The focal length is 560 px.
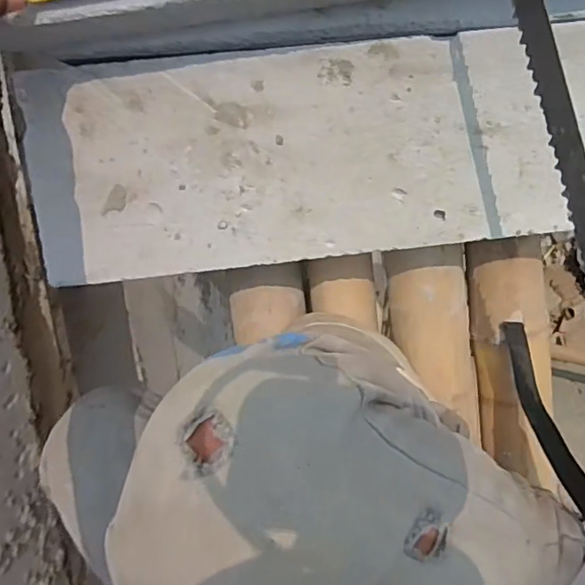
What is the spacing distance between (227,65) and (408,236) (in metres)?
0.232

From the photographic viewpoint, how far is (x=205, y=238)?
0.554 meters

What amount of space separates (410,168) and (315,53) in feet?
0.453

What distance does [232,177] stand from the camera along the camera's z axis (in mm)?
539

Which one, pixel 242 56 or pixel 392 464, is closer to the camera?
pixel 392 464

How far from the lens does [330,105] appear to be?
0.512 meters

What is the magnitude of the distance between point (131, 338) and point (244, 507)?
956mm

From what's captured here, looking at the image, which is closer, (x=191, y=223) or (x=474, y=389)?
(x=191, y=223)

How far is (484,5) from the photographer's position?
467 millimetres

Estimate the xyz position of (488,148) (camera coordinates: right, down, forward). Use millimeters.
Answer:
(187, -139, 501)

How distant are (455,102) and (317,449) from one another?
0.390 m

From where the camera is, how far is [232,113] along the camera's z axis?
52.4cm

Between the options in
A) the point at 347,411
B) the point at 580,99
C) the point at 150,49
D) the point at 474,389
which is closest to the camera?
the point at 347,411

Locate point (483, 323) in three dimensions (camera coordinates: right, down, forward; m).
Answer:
(0.224, 0.035, 0.636)

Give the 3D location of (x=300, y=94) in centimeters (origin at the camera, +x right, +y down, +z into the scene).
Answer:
(0.9, -18.6, 51.4)

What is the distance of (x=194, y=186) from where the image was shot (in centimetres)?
54.5

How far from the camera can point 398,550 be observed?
23.1cm

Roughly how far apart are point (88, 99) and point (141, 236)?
13.5 centimetres

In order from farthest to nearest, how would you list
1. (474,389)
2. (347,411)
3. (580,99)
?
(474,389) > (580,99) > (347,411)

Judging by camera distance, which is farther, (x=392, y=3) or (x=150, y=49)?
(x=150, y=49)

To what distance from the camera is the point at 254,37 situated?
0.507 m

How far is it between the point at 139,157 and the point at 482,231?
331mm

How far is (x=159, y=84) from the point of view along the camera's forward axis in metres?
0.527
